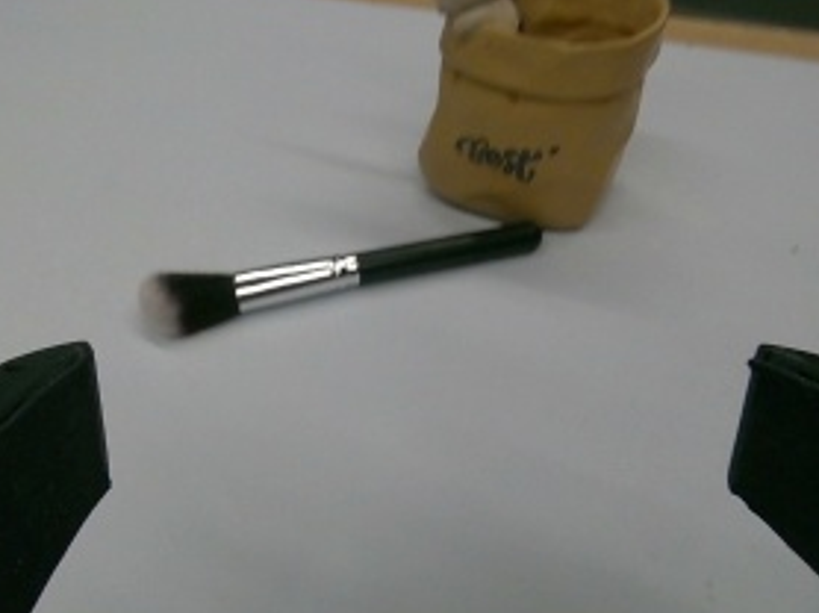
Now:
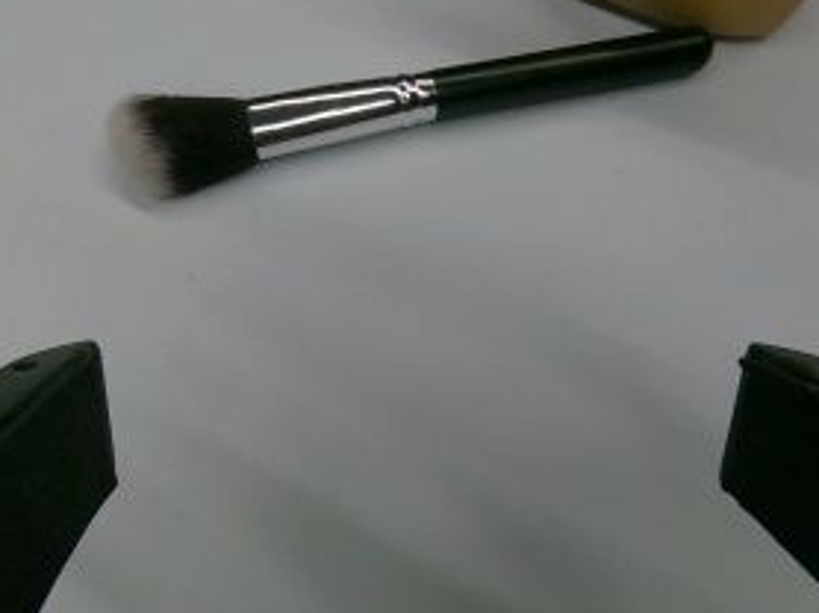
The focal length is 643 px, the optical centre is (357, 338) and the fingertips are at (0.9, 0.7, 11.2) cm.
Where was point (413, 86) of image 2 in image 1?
[343, 262]
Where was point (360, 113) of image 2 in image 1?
[308, 280]
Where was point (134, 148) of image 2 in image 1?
[157, 304]
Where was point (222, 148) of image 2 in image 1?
[216, 303]
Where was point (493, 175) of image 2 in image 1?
[401, 317]
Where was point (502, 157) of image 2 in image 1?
[406, 306]
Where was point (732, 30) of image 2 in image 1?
[553, 223]
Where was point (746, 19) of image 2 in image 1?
[563, 216]
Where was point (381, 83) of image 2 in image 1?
[322, 261]
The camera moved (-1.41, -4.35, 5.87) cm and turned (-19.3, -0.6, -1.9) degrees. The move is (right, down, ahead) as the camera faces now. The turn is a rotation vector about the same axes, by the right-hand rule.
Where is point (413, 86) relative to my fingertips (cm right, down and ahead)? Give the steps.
Same point in image 1: (343, 262)
Lens distortion: small
Corrected for the turn = (343, 262) rotated by (19.3, 0.6, 1.9) degrees = (355, 24)
Disparity in y = 24 - 86 = -62 px
Pixels from centre = 24 - 338 = -314 px
Depth = (focal length × move down - pixels from centre × move ahead) / disparity = (643 × (-4.35) - (-314) × 5.87) / (-62) = (-2797.05 - (-1843.18)) / (-62) = -953.87 / (-62) = 15.4 cm
Right of the camera = (x - centre x) × depth / focal length = (413 - 357) × 15.4 / 643 = 1.3 cm
Down from the camera = (y - centre y) × depth / focal length = (86 - 338) × 15.4 / 643 = -6.0 cm
Offset = (right, down, depth) - fingertips = (1.3, -6.0, 15.4) - (0.9, 0.7, 11.2) = (0.4, -6.7, 4.2) cm
Between the fingers? no
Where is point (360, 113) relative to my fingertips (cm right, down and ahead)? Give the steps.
Same point in image 1: (308, 280)
Lens distortion: small
Corrected for the turn = (308, 280) rotated by (19.3, 0.6, 1.9) degrees = (317, 44)
Disparity in y = 44 - 113 = -69 px
Pixels from centre = 44 - 338 = -294 px
Depth = (focal length × move down - pixels from centre × move ahead) / disparity = (643 × (-4.35) - (-294) × 5.87) / (-69) = (-2797.05 - (-1725.78)) / (-69) = -1071.27 / (-69) = 15.5 cm
Right of the camera = (x - centre x) × depth / focal length = (360 - 357) × 15.5 / 643 = 0.1 cm
Down from the camera = (y - centre y) × depth / focal length = (113 - 338) × 15.5 / 643 = -5.4 cm
Offset = (right, down, depth) - fingertips = (0.1, -5.4, 15.5) - (0.9, 0.7, 11.2) = (-0.8, -6.1, 4.3) cm
Between the fingers? no
